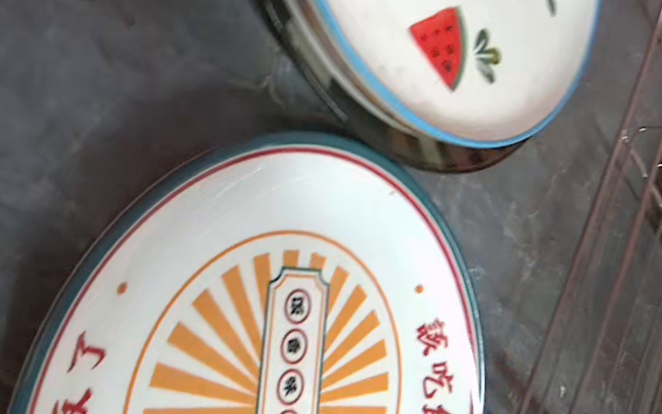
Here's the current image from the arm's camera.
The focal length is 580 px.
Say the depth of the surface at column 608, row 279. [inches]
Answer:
15.6 inches
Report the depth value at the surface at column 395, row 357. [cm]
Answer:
24.7 centimetres
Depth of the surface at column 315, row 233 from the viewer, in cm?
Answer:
21.9 centimetres
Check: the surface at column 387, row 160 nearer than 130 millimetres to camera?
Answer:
no
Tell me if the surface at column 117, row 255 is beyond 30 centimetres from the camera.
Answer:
no
